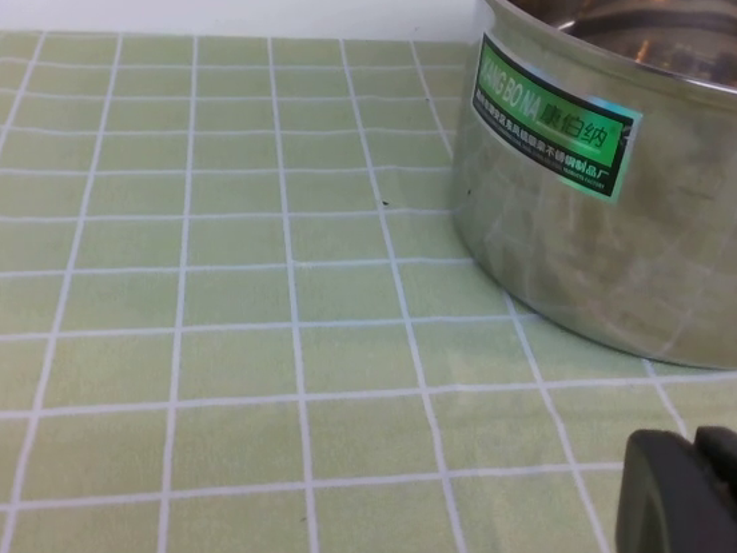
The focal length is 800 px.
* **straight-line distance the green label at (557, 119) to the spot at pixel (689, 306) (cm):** 9.5
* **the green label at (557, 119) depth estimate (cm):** 31.1
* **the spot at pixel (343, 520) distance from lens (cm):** 28.5
